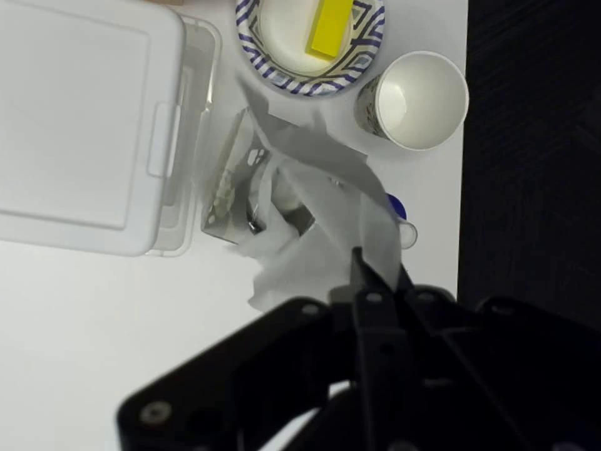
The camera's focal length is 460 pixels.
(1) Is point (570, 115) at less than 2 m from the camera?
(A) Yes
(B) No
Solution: (A) Yes
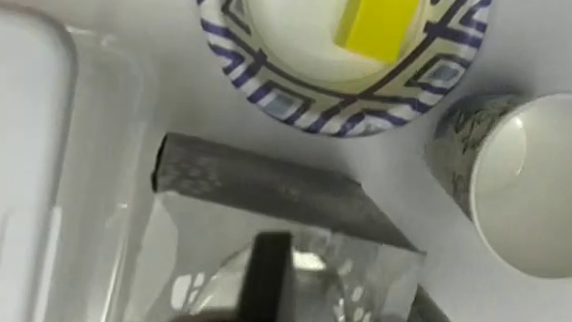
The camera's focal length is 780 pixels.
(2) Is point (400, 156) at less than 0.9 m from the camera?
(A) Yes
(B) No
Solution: (A) Yes
